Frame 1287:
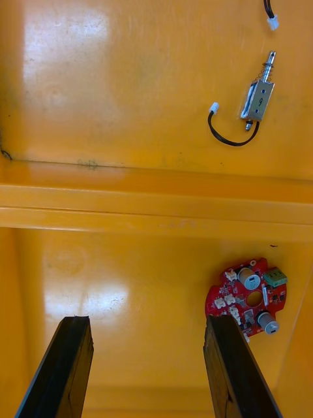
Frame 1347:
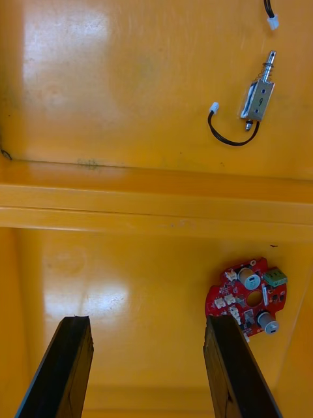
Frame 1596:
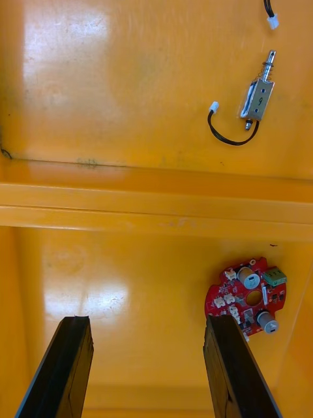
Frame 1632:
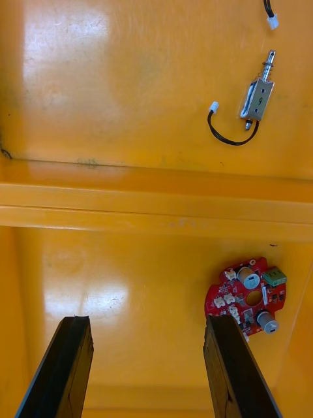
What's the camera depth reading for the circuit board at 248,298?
268 mm

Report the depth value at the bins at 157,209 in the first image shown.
173 mm

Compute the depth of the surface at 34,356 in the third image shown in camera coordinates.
294 mm

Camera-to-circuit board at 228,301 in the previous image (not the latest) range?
255 mm

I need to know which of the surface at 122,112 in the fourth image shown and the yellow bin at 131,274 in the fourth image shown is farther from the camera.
the yellow bin at 131,274 in the fourth image shown

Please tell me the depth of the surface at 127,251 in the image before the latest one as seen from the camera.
254 mm

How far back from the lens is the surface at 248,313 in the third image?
267 mm

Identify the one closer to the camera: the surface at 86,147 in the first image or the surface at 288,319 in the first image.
the surface at 86,147 in the first image

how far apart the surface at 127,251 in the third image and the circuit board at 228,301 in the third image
113 mm

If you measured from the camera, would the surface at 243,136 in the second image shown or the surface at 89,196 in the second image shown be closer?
the surface at 89,196 in the second image shown

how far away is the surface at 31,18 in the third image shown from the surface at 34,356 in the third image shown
338 mm

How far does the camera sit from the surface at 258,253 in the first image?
258 mm

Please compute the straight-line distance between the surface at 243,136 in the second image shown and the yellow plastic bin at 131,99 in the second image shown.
102 mm

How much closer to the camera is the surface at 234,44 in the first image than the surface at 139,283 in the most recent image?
65 mm

